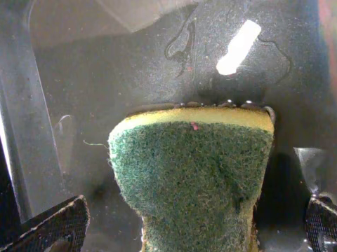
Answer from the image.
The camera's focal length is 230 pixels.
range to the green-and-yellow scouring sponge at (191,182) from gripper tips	2.4 centimetres
